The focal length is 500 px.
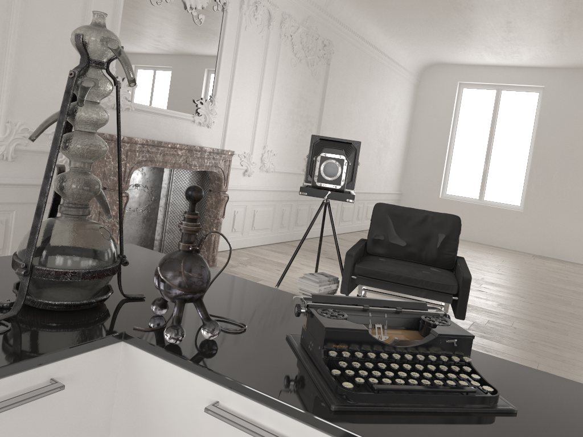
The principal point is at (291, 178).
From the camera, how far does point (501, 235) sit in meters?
10.7

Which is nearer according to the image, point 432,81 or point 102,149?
point 102,149

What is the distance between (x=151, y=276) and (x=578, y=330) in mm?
4892

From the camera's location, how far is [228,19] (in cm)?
557

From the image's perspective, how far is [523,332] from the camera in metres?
4.59

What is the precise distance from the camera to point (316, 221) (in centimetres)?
819

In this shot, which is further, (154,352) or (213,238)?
(213,238)

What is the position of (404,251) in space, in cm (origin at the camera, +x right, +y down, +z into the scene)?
(103, 67, 457)

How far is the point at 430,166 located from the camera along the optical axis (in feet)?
37.7

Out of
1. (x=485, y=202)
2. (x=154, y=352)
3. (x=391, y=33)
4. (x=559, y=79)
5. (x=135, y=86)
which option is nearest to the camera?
(x=154, y=352)

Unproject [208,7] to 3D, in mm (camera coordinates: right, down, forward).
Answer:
(-881, -1803, 5318)

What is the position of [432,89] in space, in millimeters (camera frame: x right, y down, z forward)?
(3235, -2028, 11508)

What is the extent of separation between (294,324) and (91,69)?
0.75m

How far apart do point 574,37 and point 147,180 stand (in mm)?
7086

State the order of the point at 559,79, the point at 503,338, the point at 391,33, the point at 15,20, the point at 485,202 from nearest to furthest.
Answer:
the point at 15,20 < the point at 503,338 < the point at 391,33 < the point at 559,79 < the point at 485,202

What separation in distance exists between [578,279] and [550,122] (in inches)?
145

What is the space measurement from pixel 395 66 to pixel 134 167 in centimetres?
728

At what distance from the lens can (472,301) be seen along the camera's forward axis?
18.0 feet

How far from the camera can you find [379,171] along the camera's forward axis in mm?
10373

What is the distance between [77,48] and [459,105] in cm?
1120

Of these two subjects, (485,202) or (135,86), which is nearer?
(135,86)

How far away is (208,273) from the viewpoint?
1.06 metres

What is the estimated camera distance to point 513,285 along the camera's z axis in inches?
264
